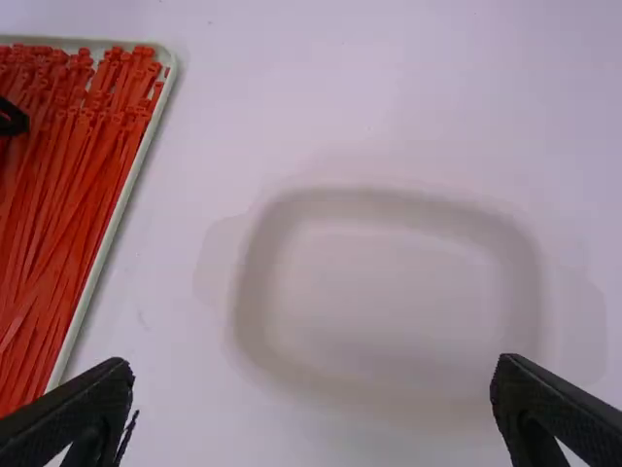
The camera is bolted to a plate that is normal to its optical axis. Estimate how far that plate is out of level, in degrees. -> 22 degrees
